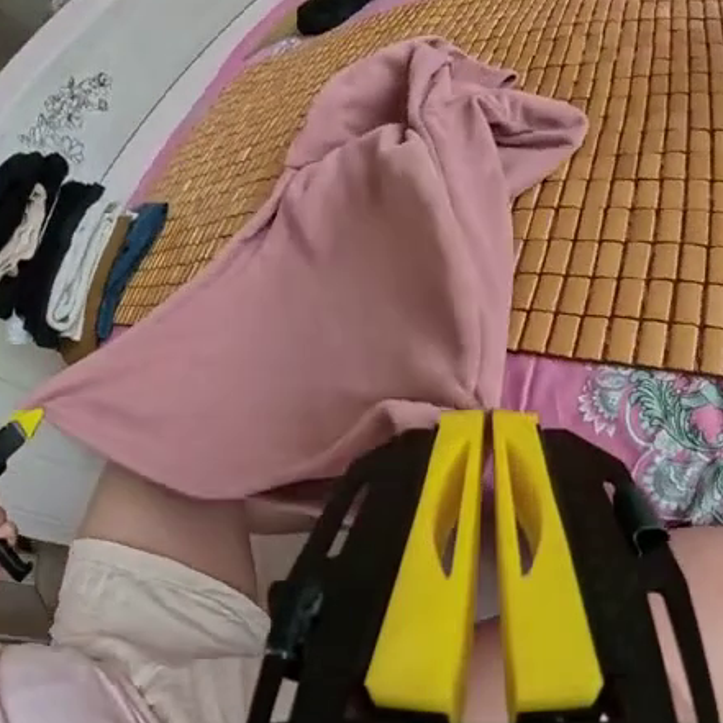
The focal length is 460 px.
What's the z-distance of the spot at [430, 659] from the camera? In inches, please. About 2.3 inches.
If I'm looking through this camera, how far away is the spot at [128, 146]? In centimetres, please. About 110.5 centimetres.
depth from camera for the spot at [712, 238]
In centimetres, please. About 27.5 centimetres.
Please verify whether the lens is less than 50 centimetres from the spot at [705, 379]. Yes.
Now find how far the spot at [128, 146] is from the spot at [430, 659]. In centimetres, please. About 137.1 centimetres.
